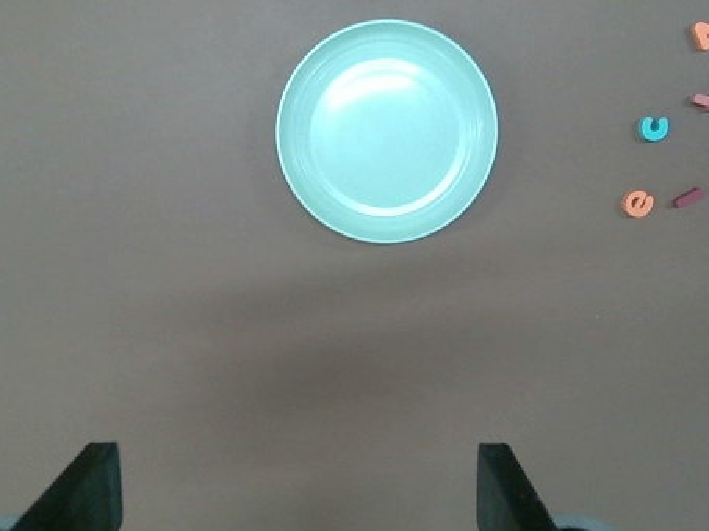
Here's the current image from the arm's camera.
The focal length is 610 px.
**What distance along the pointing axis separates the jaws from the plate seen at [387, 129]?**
406 mm forward.

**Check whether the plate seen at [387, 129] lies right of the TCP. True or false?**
true

